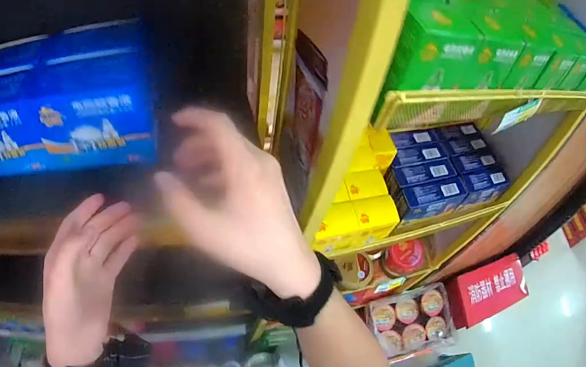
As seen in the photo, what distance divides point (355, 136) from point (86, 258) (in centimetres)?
26.9

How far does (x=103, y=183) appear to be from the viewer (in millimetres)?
374

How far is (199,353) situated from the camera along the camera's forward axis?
3.599 feet

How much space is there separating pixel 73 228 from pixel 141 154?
125 millimetres

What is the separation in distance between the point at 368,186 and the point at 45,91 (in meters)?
0.441

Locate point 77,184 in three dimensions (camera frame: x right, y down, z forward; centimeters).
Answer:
(-26.1, 0.6, 36.3)

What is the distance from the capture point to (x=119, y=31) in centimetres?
34.6

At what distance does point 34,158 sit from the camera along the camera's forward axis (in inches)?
12.79

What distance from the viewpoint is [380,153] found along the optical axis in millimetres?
549

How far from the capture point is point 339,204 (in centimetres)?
48.6

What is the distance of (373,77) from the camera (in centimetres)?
23.4

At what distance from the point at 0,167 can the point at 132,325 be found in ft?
2.284

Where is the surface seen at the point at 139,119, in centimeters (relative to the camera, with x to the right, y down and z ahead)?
(-15.6, -6.5, 32.5)

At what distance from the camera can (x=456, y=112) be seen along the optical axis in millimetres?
305

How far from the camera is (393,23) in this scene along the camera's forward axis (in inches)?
7.77

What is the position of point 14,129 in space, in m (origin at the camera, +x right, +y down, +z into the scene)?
(-0.301, -0.054, 0.284)
